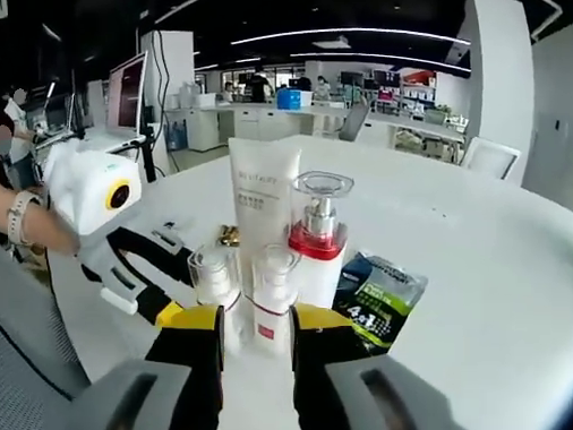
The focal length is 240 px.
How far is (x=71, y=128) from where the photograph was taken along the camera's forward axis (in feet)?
3.219

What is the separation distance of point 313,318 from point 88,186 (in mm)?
163

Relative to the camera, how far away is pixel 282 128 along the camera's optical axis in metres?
2.728

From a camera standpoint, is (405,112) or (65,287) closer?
(65,287)

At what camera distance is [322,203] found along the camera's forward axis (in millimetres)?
153

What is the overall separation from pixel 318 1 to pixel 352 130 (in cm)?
272.0

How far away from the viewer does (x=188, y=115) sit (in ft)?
10.989

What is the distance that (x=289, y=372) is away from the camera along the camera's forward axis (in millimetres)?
189

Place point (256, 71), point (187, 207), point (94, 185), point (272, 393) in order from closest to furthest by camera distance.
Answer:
point (94, 185), point (272, 393), point (187, 207), point (256, 71)

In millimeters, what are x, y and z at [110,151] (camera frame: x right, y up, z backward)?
(-436, 156, -462)

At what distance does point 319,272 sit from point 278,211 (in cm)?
5.3

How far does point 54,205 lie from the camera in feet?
0.400

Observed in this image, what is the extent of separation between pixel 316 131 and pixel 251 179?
3077mm

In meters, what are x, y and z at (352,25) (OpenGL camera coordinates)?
(1.432, 3.626, -3.438)

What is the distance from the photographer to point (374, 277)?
0.980 ft

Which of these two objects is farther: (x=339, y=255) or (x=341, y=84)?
(x=341, y=84)

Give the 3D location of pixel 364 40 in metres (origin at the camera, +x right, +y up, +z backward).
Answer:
(1.919, 3.914, -4.175)

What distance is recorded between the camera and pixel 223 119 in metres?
3.463

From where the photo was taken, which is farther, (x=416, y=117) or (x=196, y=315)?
(x=416, y=117)

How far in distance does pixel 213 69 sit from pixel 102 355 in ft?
19.587

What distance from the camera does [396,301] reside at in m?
0.259

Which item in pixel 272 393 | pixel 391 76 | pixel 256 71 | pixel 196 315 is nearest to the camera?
pixel 196 315

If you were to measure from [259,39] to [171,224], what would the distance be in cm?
547.3
